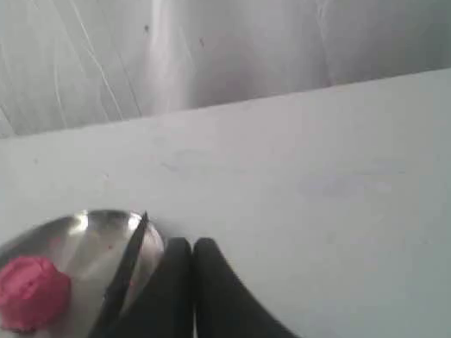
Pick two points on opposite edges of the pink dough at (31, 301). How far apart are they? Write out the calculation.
True size ≈ 7.9 cm
Edge pixels: (31, 255), (31, 332)
Size in the image = 332 - 255 = 77 px
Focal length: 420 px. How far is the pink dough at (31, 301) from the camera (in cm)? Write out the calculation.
Distance from the camera = focal length × true size / size in the image = 420 × 7.9 / 77 = 43.1 cm
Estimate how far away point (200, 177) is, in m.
0.594
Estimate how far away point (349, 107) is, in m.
0.650
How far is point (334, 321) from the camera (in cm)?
33.2
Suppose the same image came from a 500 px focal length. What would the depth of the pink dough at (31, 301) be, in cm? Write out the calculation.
Distance from the camera = focal length × true size / size in the image = 500 × 7.9 / 77 = 51.3 cm
